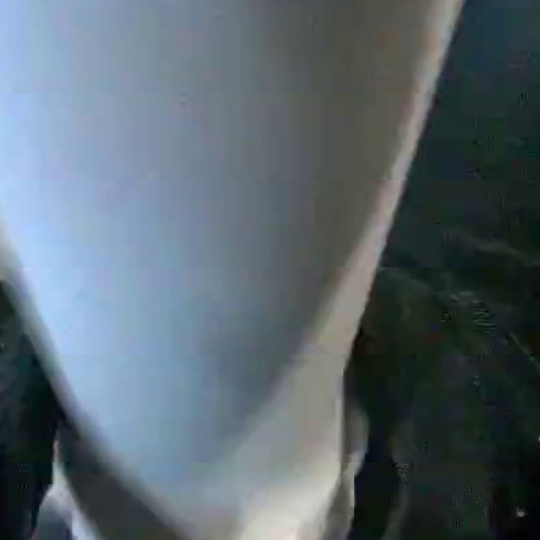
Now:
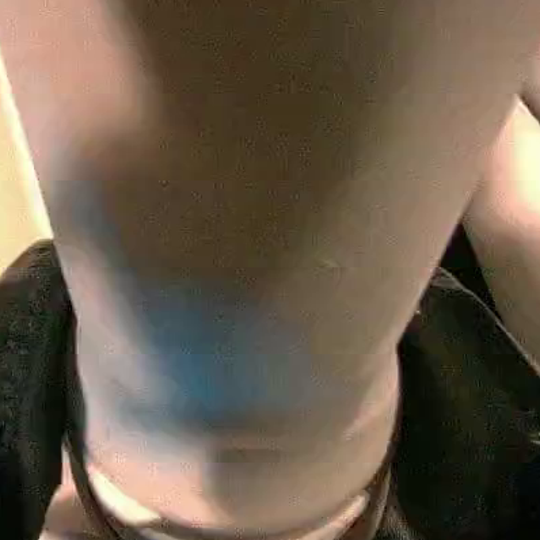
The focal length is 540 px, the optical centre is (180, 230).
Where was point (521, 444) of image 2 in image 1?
on the gripper
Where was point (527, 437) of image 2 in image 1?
on the gripper
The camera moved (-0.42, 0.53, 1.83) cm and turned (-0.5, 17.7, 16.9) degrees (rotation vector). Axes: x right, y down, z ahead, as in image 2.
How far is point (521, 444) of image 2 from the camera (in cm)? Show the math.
Match in image 1: it moves with the camera, so can't triangulate
Estimated depth ≈ 6.0 cm
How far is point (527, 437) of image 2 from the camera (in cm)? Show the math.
Match in image 1: it moves with the camera, so can't triangulate
Estimated depth ≈ 6.0 cm
